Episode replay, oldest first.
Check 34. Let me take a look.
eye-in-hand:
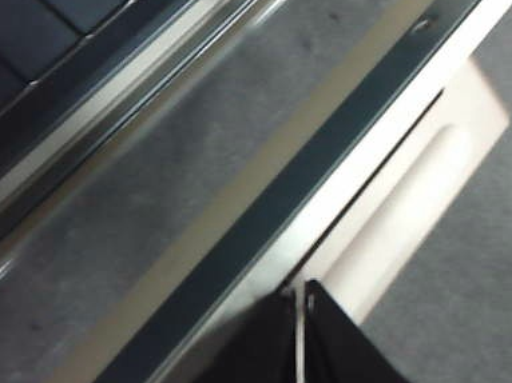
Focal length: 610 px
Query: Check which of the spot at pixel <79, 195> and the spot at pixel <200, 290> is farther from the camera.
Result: The spot at pixel <79, 195> is deeper.
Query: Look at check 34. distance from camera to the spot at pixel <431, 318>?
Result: 12.1 in.
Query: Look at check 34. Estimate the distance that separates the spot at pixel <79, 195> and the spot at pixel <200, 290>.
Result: It comes to 7.0 in.
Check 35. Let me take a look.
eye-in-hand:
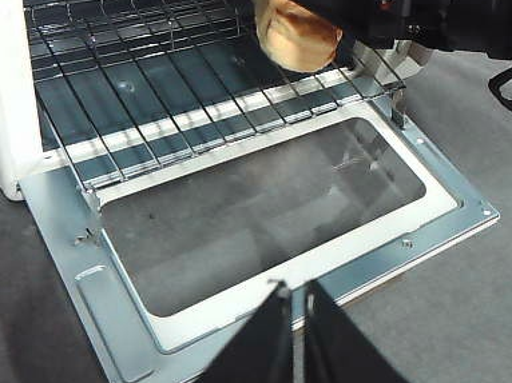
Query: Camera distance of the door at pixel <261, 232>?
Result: That's 17.4 in.
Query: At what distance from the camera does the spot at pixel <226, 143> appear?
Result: Depth: 17.6 in.
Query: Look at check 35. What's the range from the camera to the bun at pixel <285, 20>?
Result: Its depth is about 15.7 in.
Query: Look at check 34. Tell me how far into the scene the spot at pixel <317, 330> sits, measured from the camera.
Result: 3.8 in.
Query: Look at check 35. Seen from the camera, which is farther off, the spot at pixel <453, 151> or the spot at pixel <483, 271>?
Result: The spot at pixel <453, 151> is more distant.
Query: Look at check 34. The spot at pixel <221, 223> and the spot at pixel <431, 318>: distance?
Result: That's roughly 8.1 in.
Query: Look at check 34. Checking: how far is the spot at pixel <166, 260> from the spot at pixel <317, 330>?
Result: It's about 2.0 in.
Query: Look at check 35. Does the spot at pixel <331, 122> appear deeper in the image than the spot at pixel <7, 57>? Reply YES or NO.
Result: YES
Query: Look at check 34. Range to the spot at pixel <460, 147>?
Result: Around 6.1 in.
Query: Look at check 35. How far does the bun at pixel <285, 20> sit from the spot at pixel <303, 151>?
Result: Straight line: 5.0 in.
